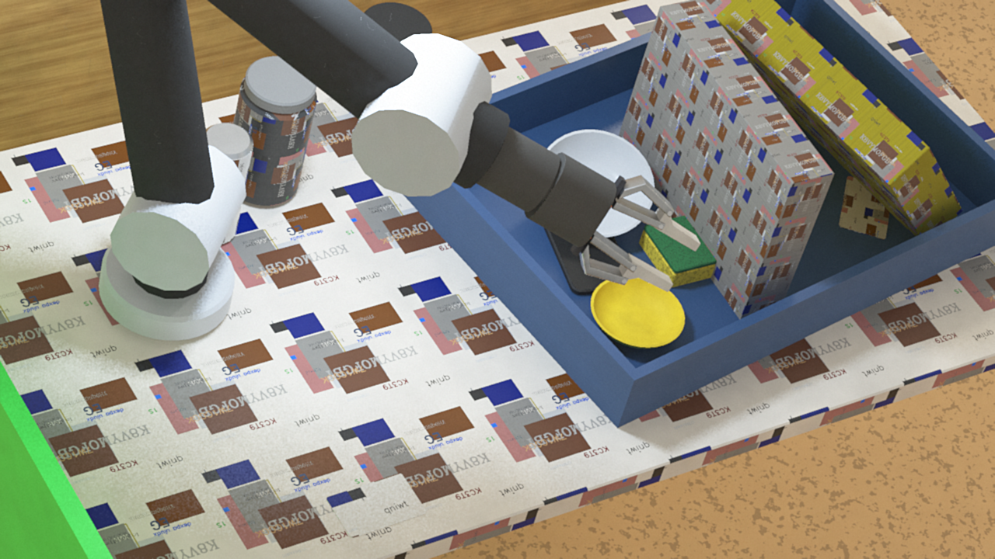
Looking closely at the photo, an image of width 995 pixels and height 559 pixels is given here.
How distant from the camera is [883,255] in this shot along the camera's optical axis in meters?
3.16

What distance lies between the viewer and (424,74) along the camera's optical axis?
2.68 meters

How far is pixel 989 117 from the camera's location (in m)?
4.67

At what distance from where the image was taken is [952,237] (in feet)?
10.59

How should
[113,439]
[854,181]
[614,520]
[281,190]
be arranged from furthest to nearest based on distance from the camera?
1. [614,520]
2. [854,181]
3. [281,190]
4. [113,439]

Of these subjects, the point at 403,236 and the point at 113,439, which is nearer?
the point at 113,439

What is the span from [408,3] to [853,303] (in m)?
0.69

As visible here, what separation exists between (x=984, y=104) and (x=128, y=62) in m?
2.23

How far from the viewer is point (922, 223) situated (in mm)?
3243

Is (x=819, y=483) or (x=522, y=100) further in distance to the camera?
(x=819, y=483)

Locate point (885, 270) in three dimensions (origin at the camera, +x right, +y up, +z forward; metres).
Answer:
(0.417, 0.010, 3.172)

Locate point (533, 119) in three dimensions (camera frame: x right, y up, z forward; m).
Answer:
(0.040, 0.178, 3.284)

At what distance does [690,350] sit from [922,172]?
1.143 feet

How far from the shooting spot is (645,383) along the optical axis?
9.789ft

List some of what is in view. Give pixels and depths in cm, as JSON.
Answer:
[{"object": "jar", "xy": [275, 128], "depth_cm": 304.2}, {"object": "card", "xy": [376, 505], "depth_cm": 288.1}]

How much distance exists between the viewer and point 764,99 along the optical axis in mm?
3085

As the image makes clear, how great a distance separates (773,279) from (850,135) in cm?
17.8

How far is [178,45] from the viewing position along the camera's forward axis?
2762mm
